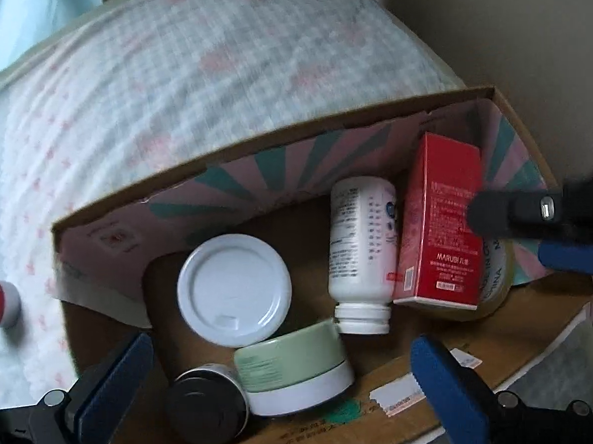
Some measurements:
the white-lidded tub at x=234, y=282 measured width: 2.7 in
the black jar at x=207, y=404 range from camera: 6.7 in
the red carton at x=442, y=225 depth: 6.1 in
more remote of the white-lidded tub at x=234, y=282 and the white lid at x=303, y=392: The white-lidded tub
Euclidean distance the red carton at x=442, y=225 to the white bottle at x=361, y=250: 2.2 in
